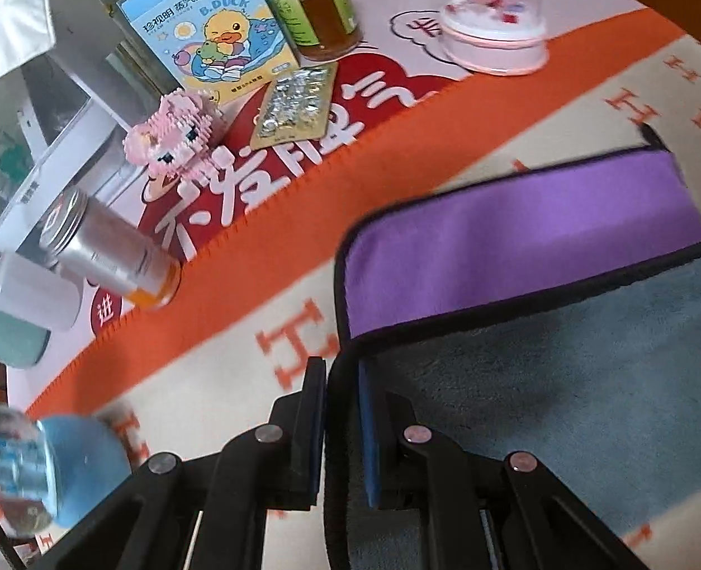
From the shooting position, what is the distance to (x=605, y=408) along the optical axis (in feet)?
0.403

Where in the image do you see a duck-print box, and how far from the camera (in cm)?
(214,37), 25.5 cm

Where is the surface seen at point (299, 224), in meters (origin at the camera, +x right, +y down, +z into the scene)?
(-0.036, -0.044, 0.242)

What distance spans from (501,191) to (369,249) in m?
0.094

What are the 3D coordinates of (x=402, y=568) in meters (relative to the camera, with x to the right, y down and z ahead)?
(0.024, 0.122, 0.110)

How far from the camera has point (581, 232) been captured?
178 mm

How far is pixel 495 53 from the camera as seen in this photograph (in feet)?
0.740

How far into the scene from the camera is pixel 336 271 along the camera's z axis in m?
0.211

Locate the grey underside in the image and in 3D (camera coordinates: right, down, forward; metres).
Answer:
(589, 378), at (0.113, 0.044, 0.129)

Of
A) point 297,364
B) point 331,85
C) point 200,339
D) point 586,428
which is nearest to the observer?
point 586,428

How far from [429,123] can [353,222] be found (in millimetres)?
104

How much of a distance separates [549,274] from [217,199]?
263 mm

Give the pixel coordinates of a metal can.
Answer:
(114, 255)

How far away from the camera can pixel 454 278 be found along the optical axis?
0.626 feet

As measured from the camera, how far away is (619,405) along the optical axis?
122mm

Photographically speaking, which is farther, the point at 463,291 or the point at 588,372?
the point at 463,291

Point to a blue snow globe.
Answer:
[41, 467]

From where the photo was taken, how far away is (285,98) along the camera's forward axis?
11.47 inches

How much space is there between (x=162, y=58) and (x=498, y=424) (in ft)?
1.321

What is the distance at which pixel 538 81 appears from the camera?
23.5 centimetres

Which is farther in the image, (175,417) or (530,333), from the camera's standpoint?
(175,417)
